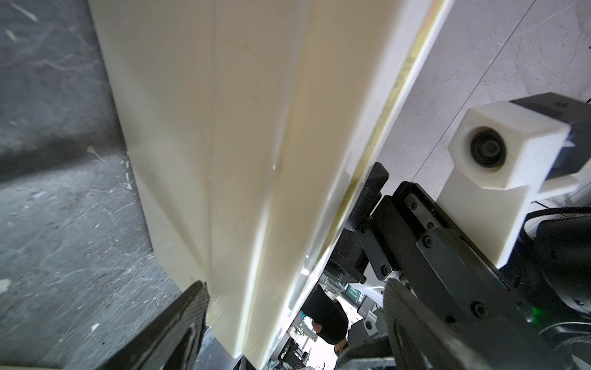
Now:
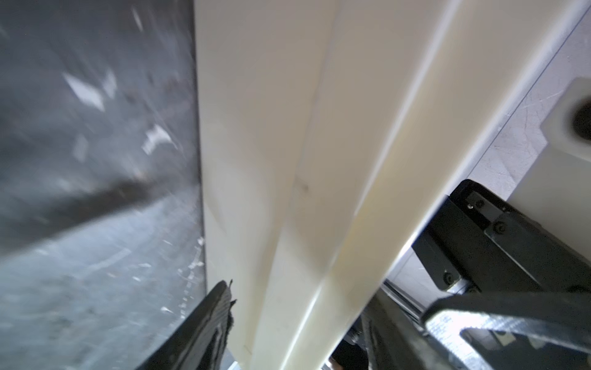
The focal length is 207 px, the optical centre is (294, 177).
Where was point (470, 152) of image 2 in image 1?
moved
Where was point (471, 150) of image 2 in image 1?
moved
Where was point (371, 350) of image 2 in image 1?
on the gripper
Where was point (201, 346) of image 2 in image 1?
on the gripper
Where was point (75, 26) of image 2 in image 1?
out of view
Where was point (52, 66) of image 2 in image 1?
out of view
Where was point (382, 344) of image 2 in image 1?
on the gripper
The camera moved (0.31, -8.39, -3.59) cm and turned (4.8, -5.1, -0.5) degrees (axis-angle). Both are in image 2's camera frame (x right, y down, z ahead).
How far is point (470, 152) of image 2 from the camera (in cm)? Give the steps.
Match in image 1: it moved, so can't triangulate
Depth by eye ~ 4.3 cm
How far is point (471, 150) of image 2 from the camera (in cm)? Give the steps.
Match in image 1: it moved, so can't triangulate
Depth by eye ~ 4.2 cm
